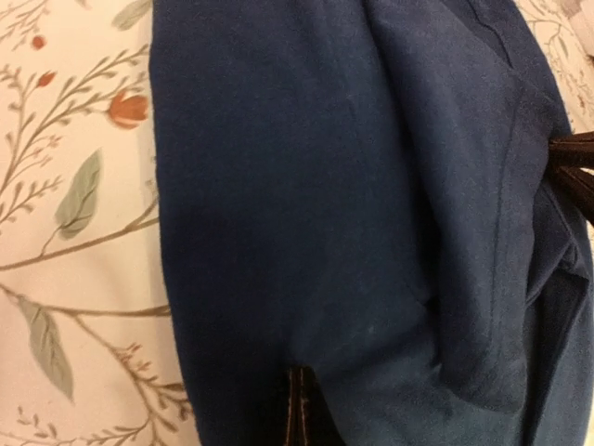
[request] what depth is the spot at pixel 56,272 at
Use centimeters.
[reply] around 8.4 cm
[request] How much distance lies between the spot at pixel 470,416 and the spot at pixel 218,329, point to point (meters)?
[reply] around 0.110 m
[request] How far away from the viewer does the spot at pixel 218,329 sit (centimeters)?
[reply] around 8.9 cm
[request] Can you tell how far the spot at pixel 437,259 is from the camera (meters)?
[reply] around 0.107 m
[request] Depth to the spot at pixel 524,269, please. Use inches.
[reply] around 4.2 in
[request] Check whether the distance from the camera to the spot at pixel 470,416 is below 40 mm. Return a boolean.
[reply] false
